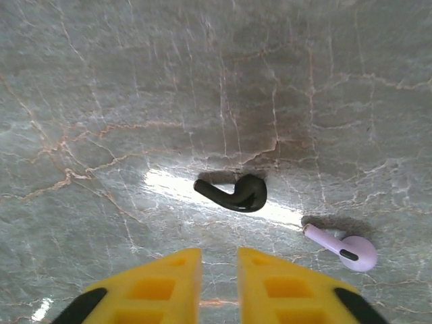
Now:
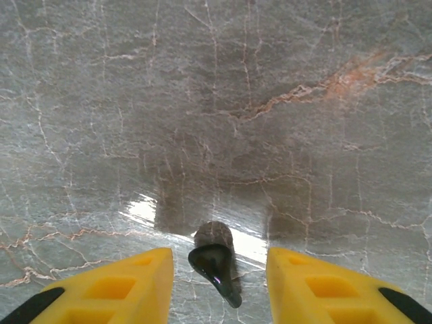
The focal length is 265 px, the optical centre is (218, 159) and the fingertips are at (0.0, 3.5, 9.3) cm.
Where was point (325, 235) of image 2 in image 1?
[330, 106]
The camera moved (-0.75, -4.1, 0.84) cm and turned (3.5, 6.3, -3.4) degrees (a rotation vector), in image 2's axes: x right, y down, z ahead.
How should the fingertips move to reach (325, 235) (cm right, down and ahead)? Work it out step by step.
In image 1: (330, 106)
Lens distortion: small
Corrected for the turn = (330, 106) rotated by (-3.5, -6.3, 3.4) degrees = (298, 130)
Shift in y = 130 - 235 = -105 px
Pixels from centre = 130 - 159 = -29 px
Depth = (focal length * move down - pixels from centre * move ahead) / shift = (265 * (-4.1) - (-29) * 0.84) / (-105) = (-1086.5 - (-24.36)) / (-105) = -1062.14 / (-105) = 10.1 cm
Right of the camera = (x - centre x) * depth / focal length = (325 - 218) * 10.1 / 265 = 4.1 cm
Down from the camera = (y - centre y) * depth / focal length = (235 - 159) * 10.1 / 265 = 2.9 cm
From the fingertips = (right, down, depth) - fingertips = (4.1, 2.9, 10.1) - (0.0, 3.5, 9.3) = (4.1, -0.6, 0.8) cm
Would closing now pinch that exact spot? maybe
